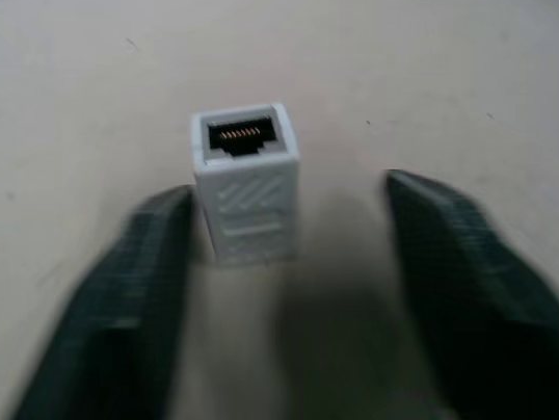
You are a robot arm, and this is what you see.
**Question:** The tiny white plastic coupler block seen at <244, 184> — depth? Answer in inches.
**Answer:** 3.4in

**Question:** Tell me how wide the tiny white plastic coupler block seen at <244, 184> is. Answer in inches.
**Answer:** 0.9in

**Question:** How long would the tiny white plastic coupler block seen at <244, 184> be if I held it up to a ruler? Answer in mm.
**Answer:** 37mm

